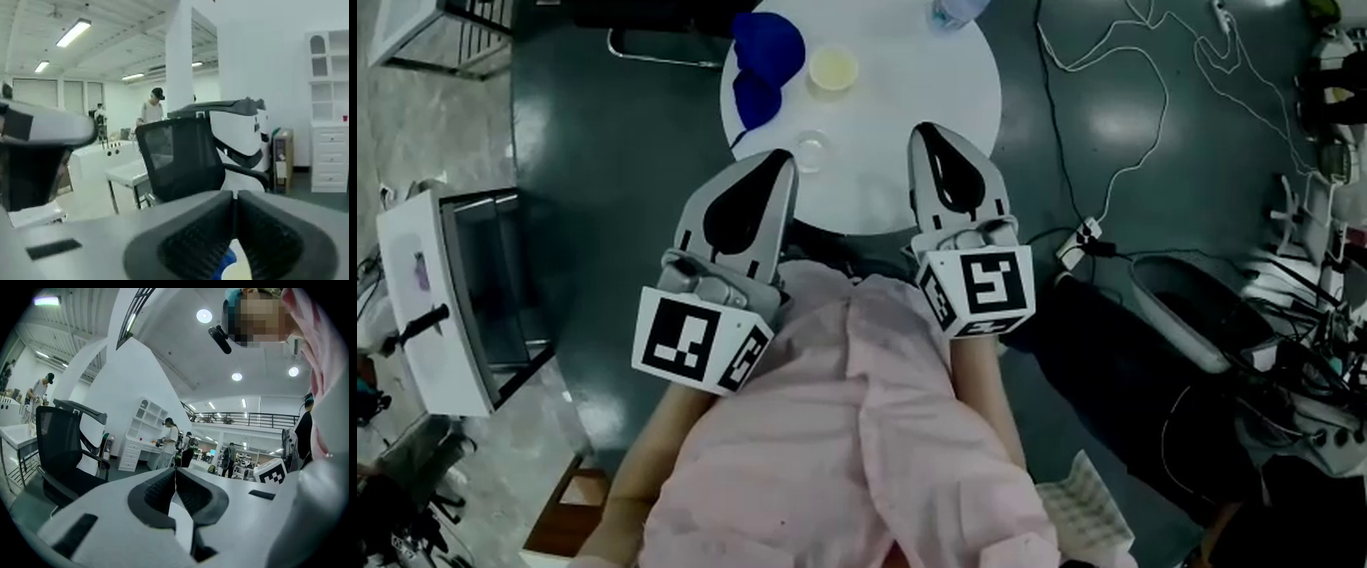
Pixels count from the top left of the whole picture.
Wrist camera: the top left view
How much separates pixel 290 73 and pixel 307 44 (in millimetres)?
437

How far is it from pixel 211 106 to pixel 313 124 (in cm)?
117.7

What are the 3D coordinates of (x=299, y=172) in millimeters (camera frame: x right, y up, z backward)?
(1638, -521, -1922)

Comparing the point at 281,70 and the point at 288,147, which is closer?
the point at 288,147

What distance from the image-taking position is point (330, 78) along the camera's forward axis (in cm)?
126.1

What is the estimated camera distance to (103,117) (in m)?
6.051

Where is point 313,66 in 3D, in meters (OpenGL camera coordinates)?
(1.543, 0.813, -1.382)

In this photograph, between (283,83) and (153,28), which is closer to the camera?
(283,83)

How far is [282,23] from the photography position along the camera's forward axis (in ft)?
5.214

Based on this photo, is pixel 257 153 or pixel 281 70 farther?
pixel 281 70

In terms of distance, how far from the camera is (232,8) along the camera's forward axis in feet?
6.577

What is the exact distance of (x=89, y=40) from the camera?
10.703ft

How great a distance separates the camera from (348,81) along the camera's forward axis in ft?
3.846

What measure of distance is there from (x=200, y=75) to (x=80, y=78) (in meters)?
4.017

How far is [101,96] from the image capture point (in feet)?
19.764

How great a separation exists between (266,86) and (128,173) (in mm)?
1917

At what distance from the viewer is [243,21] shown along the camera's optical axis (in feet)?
6.357
